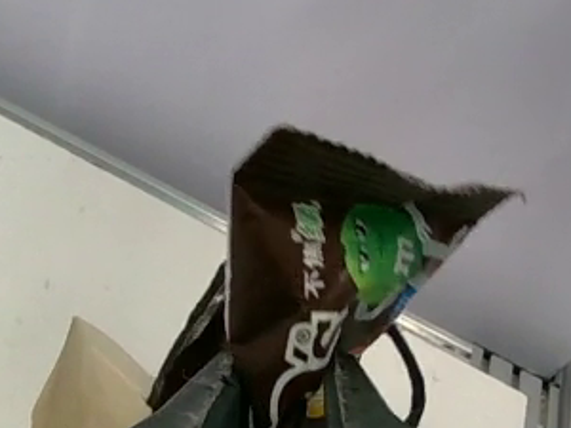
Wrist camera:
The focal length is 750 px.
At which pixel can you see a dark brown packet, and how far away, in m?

(322, 278), 0.123 metres

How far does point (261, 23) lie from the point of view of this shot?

Approx. 0.549 metres.

